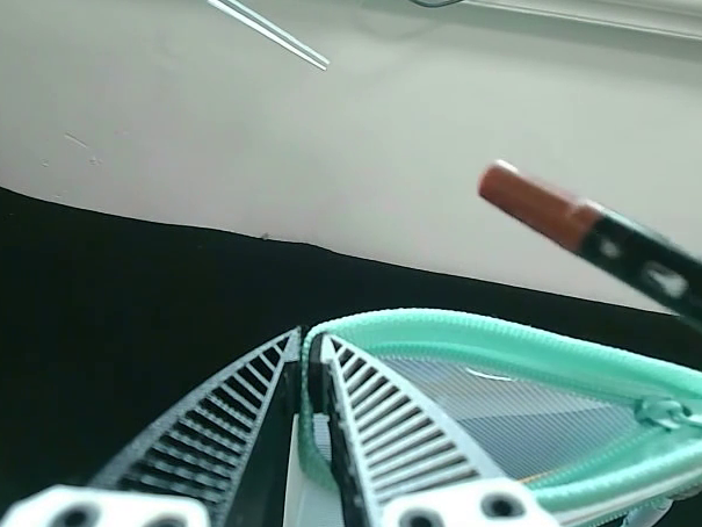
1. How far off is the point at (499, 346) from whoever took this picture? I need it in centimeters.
15.2 centimeters
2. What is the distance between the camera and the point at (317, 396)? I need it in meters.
0.128 meters
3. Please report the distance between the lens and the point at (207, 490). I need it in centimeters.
8.4 centimeters
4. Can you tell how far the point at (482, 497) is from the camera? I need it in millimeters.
74 millimeters
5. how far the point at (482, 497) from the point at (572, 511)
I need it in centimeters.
7.6 centimeters
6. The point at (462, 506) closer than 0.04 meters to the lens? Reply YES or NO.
NO
